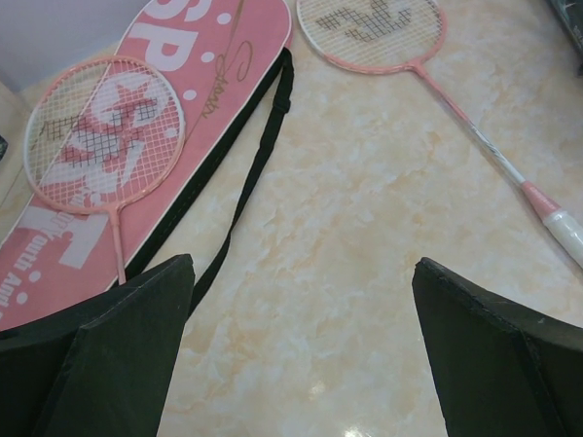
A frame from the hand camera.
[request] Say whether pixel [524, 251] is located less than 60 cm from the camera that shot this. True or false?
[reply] true
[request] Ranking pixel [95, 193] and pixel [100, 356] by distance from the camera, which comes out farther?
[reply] Pixel [95, 193], I'd say.
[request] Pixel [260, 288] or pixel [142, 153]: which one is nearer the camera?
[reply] Pixel [260, 288] is nearer.
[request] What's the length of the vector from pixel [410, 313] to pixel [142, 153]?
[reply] It comes to 35.8 cm.
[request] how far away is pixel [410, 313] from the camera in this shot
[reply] Close to 37.1 cm.
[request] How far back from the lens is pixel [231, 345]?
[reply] About 37.5 cm from the camera.
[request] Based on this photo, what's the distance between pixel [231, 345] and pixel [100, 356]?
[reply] 30.5 cm or so.
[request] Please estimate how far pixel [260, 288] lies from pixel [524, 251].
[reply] My estimate is 27.6 cm.
